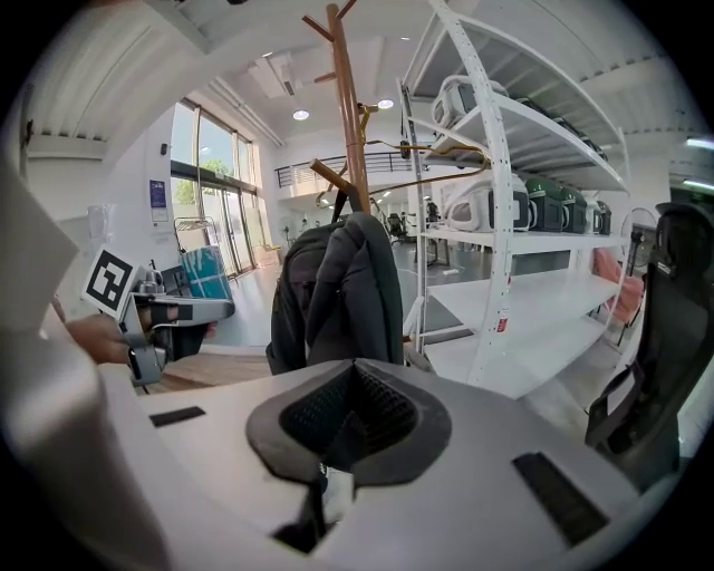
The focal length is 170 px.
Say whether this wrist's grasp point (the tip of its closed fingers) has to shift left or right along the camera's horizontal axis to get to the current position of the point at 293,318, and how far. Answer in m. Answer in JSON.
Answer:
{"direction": "left", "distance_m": 0.122}

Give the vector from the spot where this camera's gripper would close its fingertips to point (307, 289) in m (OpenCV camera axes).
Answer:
(-0.090, -0.036, 0.213)

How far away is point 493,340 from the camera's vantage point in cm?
46.3

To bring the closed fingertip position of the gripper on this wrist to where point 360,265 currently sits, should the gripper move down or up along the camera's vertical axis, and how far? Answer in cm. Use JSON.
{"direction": "up", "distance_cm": 6.9}

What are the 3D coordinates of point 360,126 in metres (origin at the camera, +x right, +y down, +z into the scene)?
(0.007, -0.284, 0.246)

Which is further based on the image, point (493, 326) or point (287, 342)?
point (493, 326)

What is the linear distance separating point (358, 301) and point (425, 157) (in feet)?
3.263

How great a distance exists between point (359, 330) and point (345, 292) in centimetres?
5.0

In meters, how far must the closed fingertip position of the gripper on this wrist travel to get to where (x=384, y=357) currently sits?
0.114

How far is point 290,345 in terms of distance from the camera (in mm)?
320

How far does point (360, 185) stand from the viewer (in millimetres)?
264

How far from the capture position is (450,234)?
646mm

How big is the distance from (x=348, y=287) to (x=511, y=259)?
47.9 centimetres

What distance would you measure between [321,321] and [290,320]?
0.312ft

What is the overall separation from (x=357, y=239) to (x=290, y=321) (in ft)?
0.764

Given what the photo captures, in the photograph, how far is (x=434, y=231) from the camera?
0.818m

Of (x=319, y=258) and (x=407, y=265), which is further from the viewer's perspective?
(x=407, y=265)

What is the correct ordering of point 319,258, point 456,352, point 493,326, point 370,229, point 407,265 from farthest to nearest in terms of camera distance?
point 407,265 → point 456,352 → point 493,326 → point 319,258 → point 370,229

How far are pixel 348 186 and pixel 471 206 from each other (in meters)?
0.543

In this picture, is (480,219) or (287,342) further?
(480,219)

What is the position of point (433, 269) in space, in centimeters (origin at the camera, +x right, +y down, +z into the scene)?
(128.1, -18.9, 267.7)

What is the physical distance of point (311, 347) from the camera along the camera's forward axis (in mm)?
287

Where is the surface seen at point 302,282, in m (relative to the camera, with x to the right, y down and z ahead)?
(-0.106, 0.004, 0.319)

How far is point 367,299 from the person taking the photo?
0.625 feet

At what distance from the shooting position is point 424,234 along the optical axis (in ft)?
2.889

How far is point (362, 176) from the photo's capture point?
26.2 cm

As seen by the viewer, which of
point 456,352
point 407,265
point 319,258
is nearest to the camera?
point 319,258
